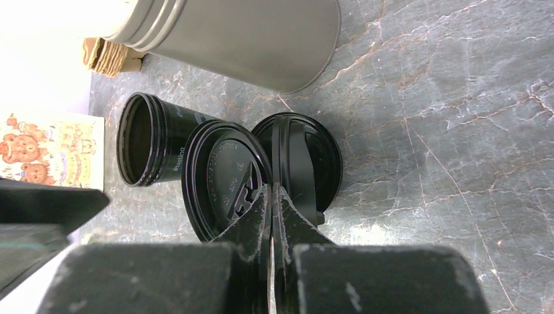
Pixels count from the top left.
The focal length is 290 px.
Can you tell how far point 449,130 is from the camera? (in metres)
0.186 metres
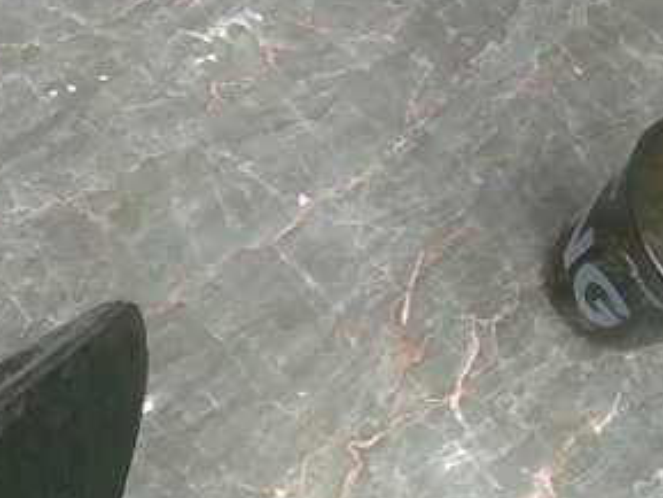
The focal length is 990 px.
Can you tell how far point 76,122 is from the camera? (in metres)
0.406 metres
